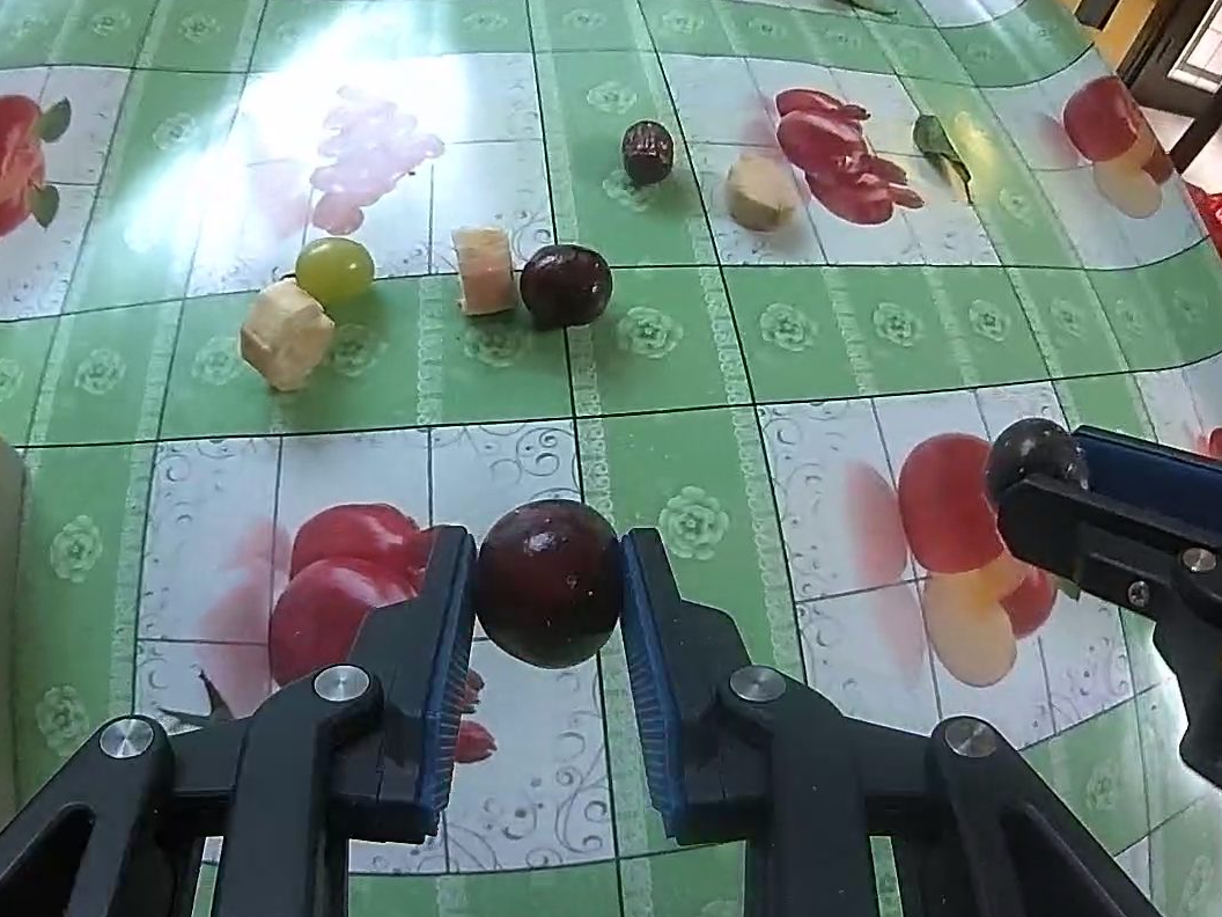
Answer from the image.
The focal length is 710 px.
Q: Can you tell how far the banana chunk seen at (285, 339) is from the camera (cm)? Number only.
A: 21.1
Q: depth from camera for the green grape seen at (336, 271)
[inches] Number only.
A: 9.1
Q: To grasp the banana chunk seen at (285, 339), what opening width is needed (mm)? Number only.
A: 29
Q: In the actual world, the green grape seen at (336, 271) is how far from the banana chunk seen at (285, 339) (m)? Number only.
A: 0.033
